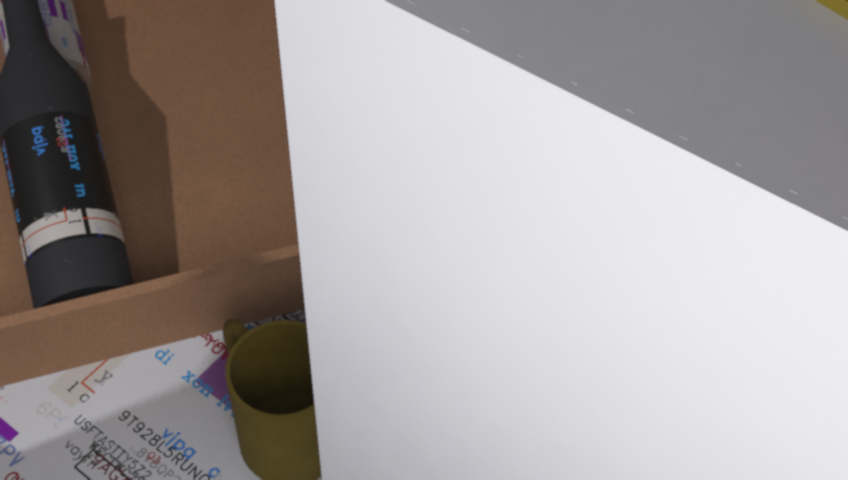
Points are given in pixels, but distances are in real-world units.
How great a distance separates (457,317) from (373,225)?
0.049 m

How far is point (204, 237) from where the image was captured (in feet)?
3.765

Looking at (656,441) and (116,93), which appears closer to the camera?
(656,441)

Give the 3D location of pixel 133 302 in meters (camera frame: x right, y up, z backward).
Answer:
(-0.213, -0.046, -1.035)

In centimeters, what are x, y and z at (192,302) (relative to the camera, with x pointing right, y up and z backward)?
(-17.3, -4.7, -105.8)

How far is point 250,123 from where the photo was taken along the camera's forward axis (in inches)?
47.97

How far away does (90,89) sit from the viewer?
1.238 meters

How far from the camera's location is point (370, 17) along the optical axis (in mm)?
436

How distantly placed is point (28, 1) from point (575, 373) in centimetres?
77.9

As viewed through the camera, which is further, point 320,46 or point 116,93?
point 116,93

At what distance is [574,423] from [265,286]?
0.559 metres

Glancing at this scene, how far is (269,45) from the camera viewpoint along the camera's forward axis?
1.272 meters

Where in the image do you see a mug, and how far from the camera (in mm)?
(277, 389), 1055 mm

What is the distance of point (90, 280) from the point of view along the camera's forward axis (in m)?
1.033

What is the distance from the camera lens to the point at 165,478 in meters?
1.026

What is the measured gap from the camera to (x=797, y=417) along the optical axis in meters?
0.453

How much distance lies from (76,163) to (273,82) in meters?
0.231

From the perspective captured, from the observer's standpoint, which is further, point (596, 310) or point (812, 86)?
point (596, 310)
